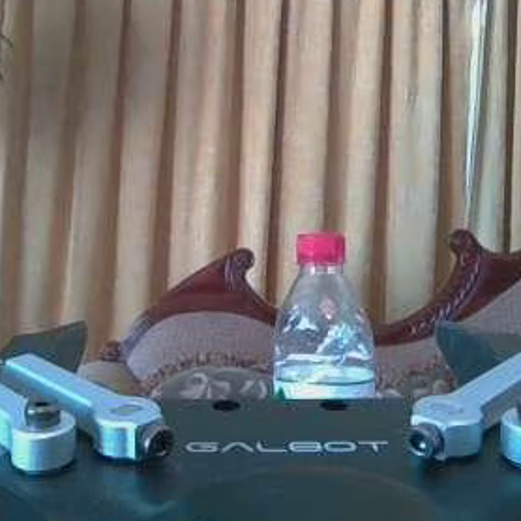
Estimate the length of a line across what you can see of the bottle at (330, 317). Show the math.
Real size ≈ 5.8 cm
Opposite edges: (278, 317), (368, 317)
Apparent size = 368 - 278 = 90 px
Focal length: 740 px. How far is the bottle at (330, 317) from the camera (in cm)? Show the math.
Depth = focal length · real size / apparent size = 740 · 5.8 / 90 = 47.7 cm
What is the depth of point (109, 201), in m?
2.480
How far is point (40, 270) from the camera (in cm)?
247.8
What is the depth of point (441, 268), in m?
2.336
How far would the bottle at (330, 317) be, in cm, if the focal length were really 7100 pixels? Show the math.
Depth = focal length · real size / apparent size = 7100 · 5.8 / 90 = 457.6 cm
